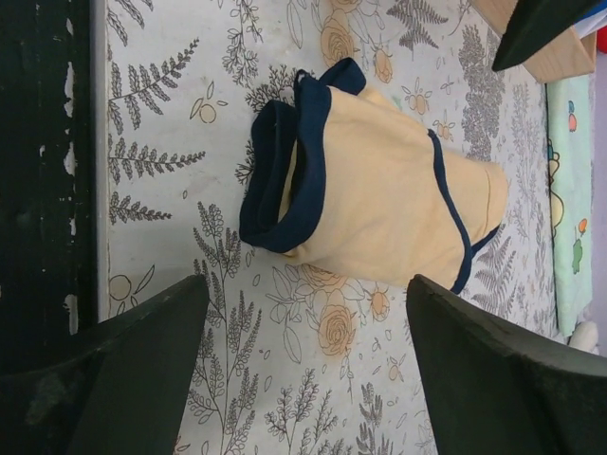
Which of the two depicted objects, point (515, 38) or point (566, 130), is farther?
point (566, 130)

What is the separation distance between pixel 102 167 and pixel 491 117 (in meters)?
0.32

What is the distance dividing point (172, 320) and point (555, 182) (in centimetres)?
47.2

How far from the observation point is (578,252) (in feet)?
1.68

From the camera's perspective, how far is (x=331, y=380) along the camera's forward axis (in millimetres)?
213

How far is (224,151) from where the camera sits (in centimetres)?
16.7

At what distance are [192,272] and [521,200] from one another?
1.169ft

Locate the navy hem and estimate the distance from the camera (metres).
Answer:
(289,181), 0.164 metres

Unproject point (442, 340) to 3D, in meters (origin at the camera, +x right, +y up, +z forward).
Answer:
(0.037, -0.030, 0.107)

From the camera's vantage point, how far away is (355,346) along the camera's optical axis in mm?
226

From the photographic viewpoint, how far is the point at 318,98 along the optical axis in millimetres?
158

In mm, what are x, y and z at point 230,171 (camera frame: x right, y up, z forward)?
(-30, 23, 169)

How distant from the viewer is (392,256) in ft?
0.69

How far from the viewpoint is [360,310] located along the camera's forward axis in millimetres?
229

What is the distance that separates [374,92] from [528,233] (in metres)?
0.31

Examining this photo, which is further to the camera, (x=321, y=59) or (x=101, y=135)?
(x=321, y=59)

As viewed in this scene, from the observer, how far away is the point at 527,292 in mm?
419

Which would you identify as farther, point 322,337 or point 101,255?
point 322,337
